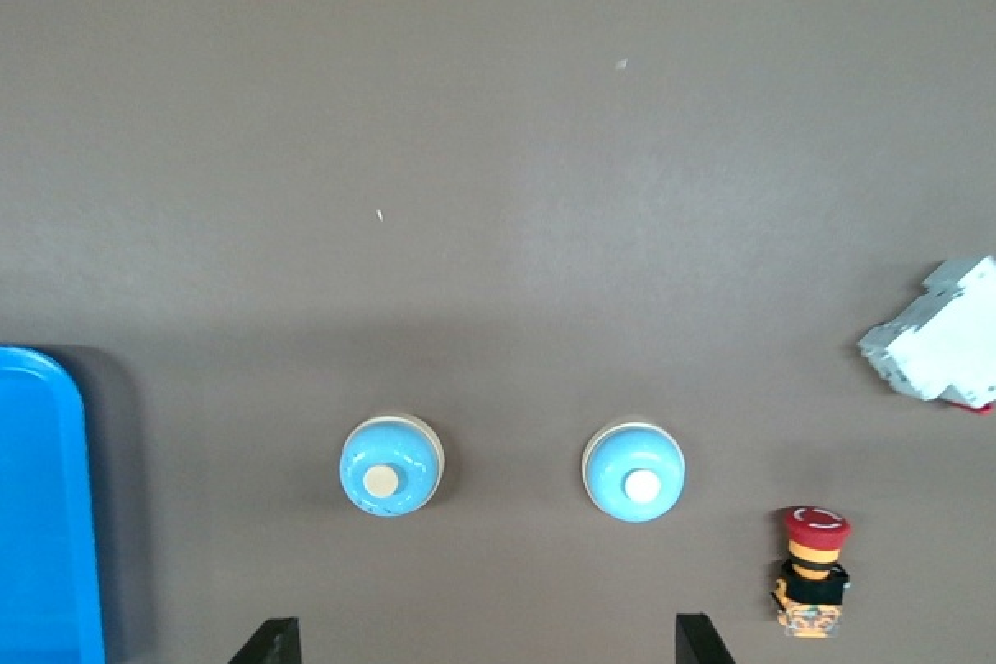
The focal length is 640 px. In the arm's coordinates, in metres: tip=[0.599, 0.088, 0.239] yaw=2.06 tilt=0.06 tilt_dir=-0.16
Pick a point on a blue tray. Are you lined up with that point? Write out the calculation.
Blue tray: pixel (53, 659)
Where the gripper would land: (523, 425)
Error right in the picture ≈ -0.328 m
Error up in the picture ≈ -0.165 m
Picture right, in the arm's axes = (cos(yaw), sin(yaw)) = (cos(2.06), sin(2.06)) = (-0.470, 0.883)
Picture up, in the arm's axes = (-sin(yaw), cos(yaw)) = (-0.883, -0.470)
Move = error right × picture right + error up × picture up = -0.328 × (-0.470, 0.883) + (-0.165) × (-0.883, -0.470) = (0.300, -0.212) m
New position = tip + move = (0.599, 0.088) + (0.300, -0.212) = (0.899, -0.124) m
Distance to move = √(0.300² + (-0.212)²) = 0.367 m
Lined up (within 0.02 m)? 0.367 ≥ 0.02, so no
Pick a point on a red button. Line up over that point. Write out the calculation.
Red button: pixel (816, 528)
Where the gripper would land: (523, 425)
Error right in the picture ≈ 0.179 m
Error up in the picture ≈ -0.059 m
Picture right, in the arm's axes = (cos(yaw), sin(yaw)) = (cos(2.06), sin(2.06)) = (-0.470, 0.883)
Picture up, in the arm's axes = (-sin(yaw), cos(yaw)) = (-0.883, -0.470)
Move = error right × picture right + error up × picture up = 0.179 × (-0.470, 0.883) + (-0.059) × (-0.883, -0.470) = (-0.032, 0.186) m
New position = tip + move = (0.599, 0.088) + (-0.032, 0.186) = (0.567, 0.274) m
Distance to move = √((-0.032)² + 0.186²) = 0.189 m
Lined up already (within 0.02 m)? 0.189 ≥ 0.02, so no
